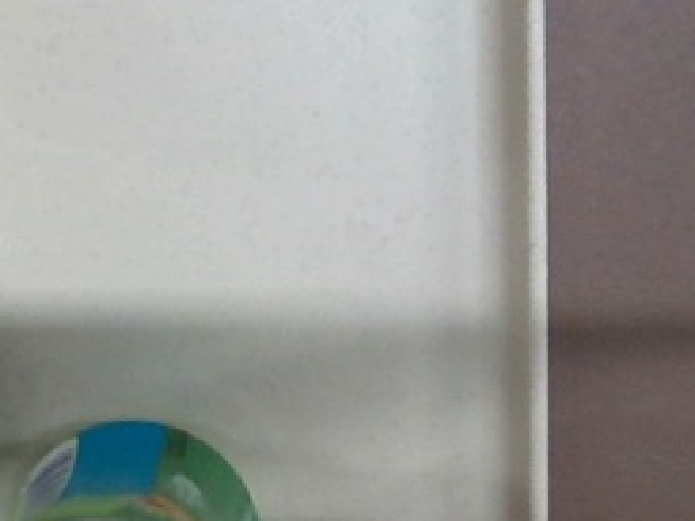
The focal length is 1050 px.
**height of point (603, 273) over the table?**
0.0 cm.

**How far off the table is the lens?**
21.5 cm.

